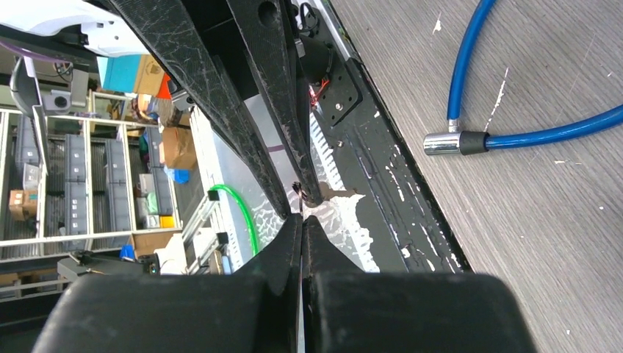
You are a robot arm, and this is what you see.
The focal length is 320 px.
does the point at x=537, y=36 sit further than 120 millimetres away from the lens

yes

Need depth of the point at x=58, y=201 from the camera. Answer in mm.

That's 3288 millimetres.

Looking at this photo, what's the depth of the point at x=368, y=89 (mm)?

I'd say 431 millimetres.

